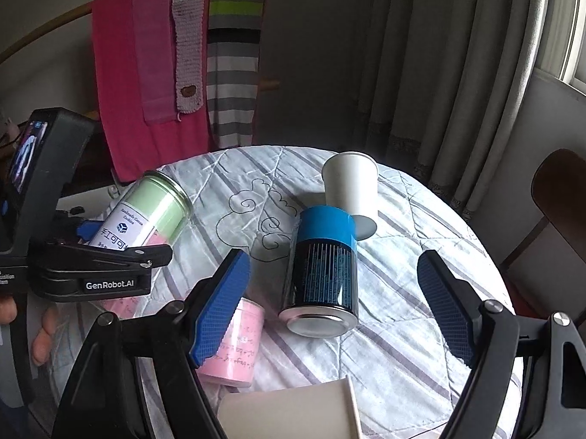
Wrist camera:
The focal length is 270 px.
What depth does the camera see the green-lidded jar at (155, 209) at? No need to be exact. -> From the lens, the green-lidded jar at (155, 209) is about 19 centimetres away.
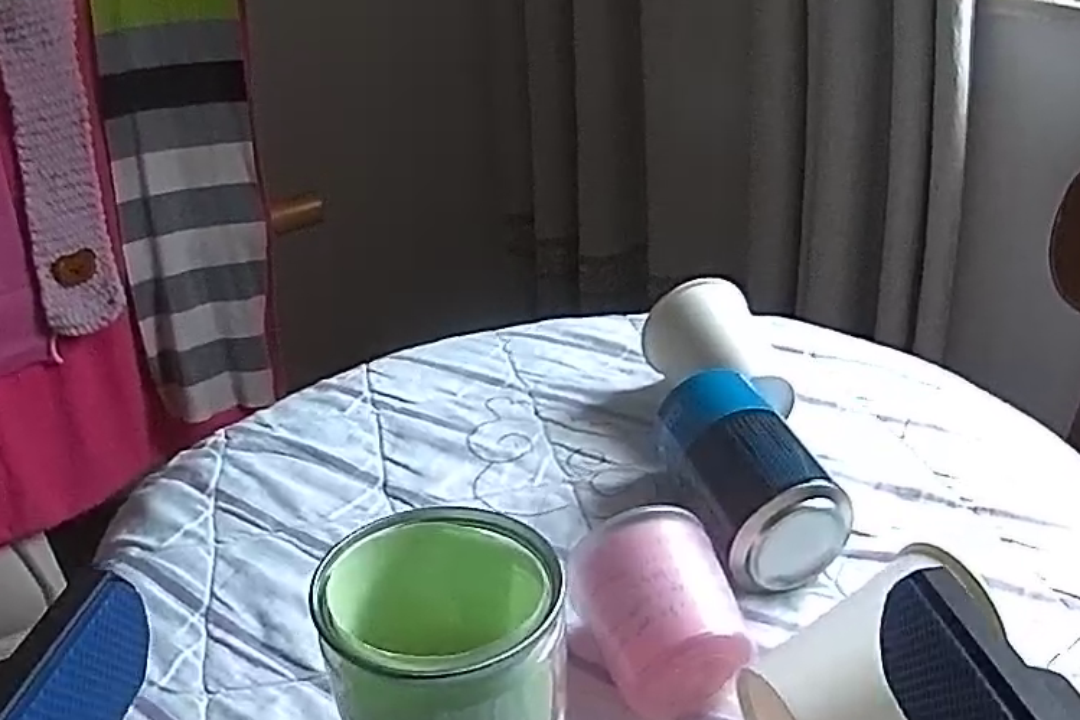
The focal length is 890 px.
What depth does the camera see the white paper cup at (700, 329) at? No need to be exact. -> From the lens, the white paper cup at (700, 329) is about 50 centimetres away.
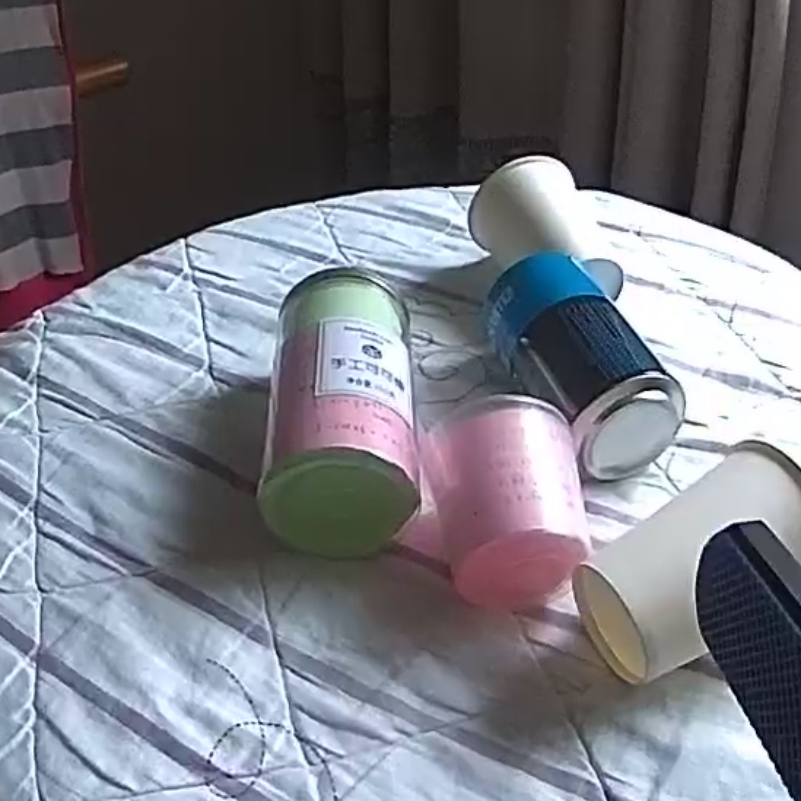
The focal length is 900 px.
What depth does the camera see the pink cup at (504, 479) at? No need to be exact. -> From the lens, the pink cup at (504, 479) is about 33 centimetres away.
